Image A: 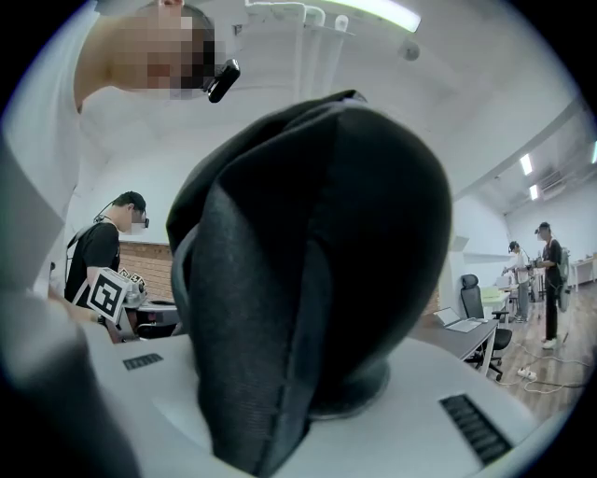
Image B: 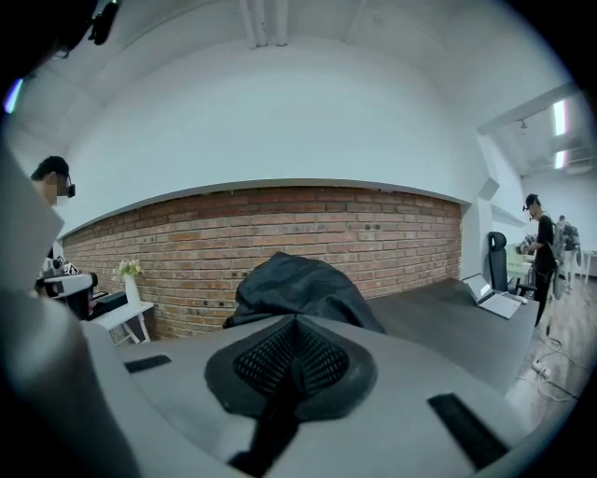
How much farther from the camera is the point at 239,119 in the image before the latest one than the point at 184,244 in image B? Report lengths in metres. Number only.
0.64
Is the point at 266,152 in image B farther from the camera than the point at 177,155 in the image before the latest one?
No
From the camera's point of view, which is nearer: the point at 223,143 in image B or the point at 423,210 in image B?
point at 223,143 in image B
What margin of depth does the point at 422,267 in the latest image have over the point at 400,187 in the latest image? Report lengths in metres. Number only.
0.14
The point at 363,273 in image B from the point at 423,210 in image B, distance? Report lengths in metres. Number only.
0.65
